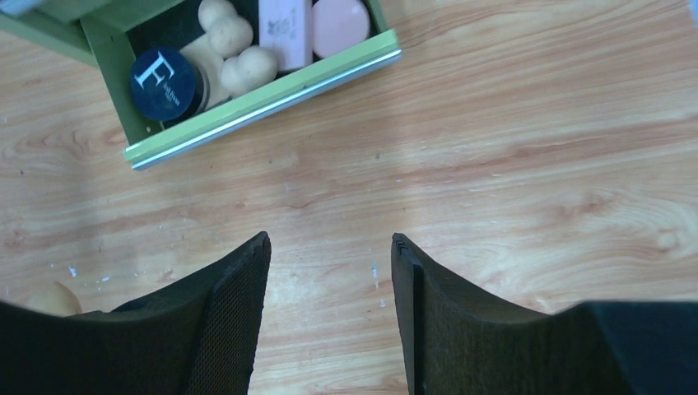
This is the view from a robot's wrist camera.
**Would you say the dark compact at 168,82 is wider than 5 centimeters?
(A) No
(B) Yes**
(B)

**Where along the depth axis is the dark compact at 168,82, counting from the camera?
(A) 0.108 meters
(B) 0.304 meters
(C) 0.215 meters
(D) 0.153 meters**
(B)

